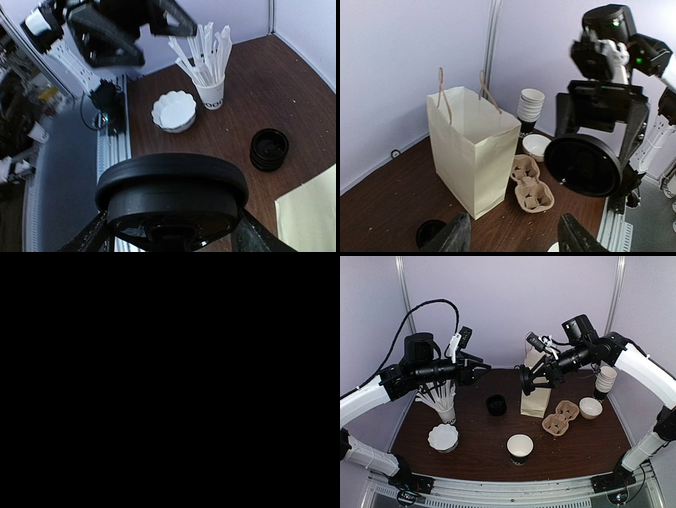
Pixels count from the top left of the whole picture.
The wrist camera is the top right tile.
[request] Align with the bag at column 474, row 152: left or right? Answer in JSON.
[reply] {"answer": "left"}
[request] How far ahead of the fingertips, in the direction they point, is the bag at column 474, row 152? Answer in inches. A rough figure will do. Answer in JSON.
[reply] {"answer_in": 7}
